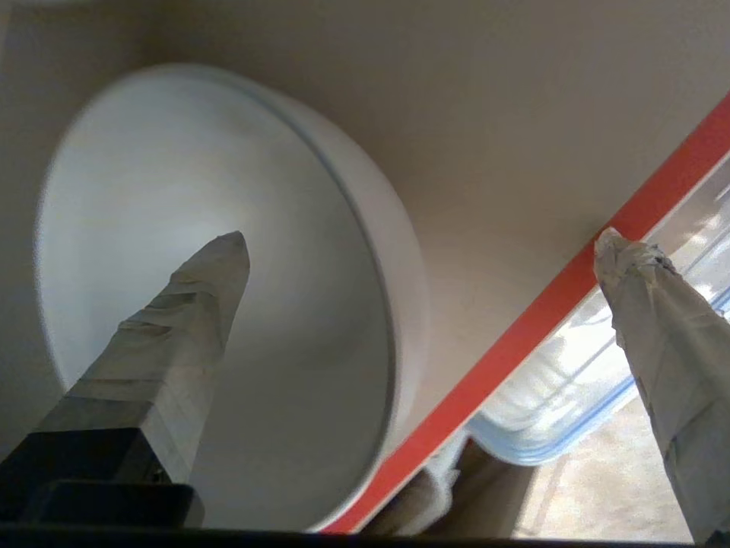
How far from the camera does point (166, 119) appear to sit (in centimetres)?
12.4

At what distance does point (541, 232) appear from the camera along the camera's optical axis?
13.7cm

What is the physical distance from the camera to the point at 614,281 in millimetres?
112

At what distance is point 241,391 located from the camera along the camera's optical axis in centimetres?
15.8

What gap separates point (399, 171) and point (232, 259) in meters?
0.061

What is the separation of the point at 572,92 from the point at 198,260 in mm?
101

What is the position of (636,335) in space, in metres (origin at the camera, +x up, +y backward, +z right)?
(-0.013, -0.102, 0.058)

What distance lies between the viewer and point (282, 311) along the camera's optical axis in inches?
6.16

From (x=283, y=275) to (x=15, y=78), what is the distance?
0.165 meters

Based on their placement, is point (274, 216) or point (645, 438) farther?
point (645, 438)

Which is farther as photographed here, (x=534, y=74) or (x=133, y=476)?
(x=534, y=74)

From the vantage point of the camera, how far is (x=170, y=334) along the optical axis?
3.53 inches

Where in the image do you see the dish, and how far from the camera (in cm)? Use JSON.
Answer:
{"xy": [304, 304], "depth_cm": 15.3}

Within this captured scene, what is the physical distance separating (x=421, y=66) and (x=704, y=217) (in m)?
0.232

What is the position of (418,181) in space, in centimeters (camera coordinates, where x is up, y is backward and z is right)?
(2.8, -14.6, 1.6)

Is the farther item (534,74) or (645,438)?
(645,438)

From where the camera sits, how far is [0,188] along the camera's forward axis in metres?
0.245

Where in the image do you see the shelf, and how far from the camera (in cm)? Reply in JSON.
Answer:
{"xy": [529, 144], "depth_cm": 13.2}

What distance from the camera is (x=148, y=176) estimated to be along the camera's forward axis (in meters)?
0.136
